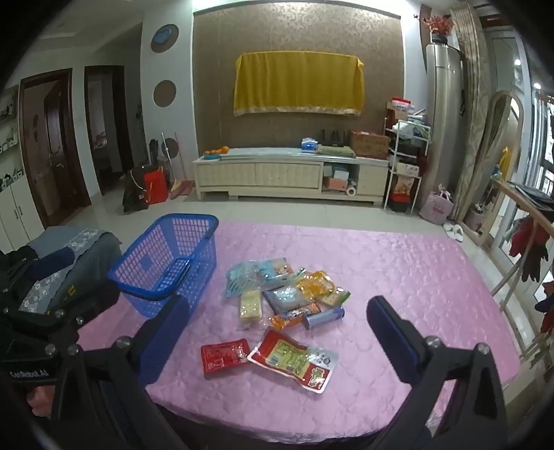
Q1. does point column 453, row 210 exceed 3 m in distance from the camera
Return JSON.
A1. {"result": false}

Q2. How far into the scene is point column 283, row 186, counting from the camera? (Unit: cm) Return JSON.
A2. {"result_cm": 171.6}

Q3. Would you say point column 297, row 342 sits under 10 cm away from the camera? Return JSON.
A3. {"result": false}

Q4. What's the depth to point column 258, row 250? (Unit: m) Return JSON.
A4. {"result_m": 0.562}

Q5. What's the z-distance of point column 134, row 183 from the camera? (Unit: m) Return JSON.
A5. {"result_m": 1.587}

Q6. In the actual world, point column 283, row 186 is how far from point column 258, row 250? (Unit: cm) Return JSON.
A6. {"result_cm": 124.0}

